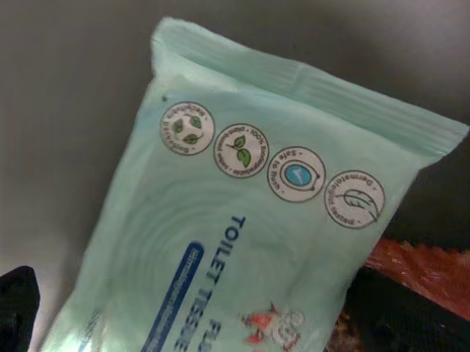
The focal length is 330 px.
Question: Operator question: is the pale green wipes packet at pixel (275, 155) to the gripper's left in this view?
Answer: No

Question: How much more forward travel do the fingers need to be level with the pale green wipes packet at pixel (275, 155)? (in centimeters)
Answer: 0.9 cm

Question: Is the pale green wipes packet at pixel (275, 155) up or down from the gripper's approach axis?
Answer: Up

